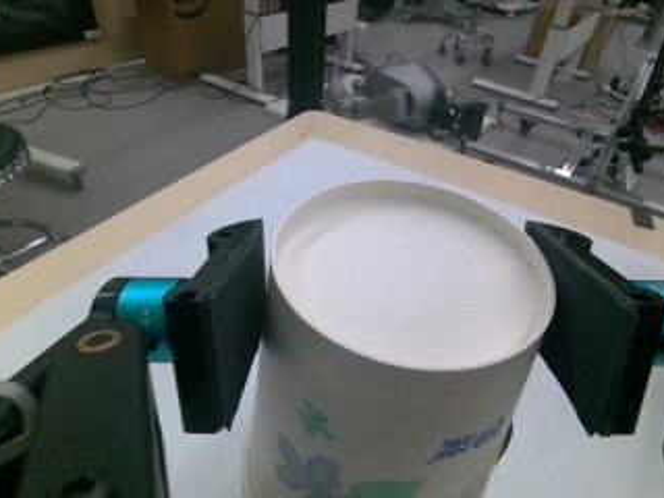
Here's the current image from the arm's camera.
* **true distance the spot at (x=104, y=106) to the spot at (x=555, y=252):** 2.32 meters
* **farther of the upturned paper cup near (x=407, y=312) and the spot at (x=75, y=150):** The spot at (x=75, y=150)
